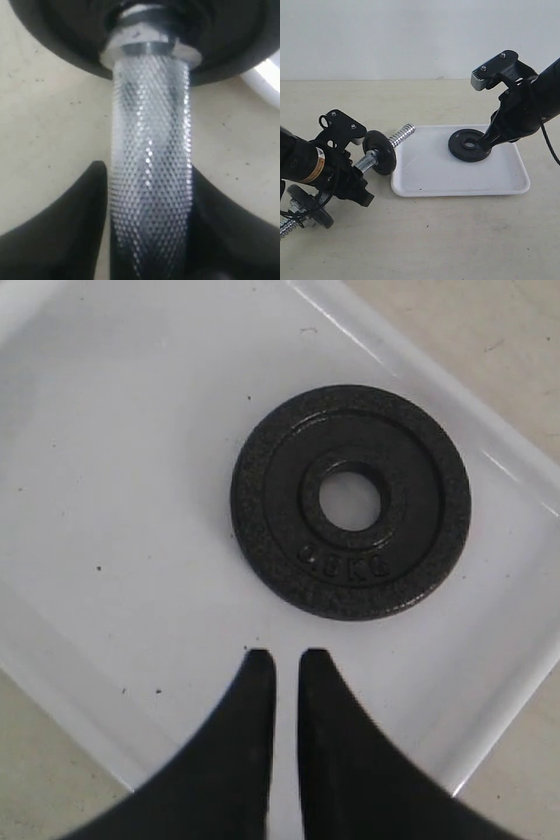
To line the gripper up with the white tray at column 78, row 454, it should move 8 cm left and 2 cm up.
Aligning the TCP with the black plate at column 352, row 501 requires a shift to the right.
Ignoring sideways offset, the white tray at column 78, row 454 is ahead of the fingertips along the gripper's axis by 12 cm.
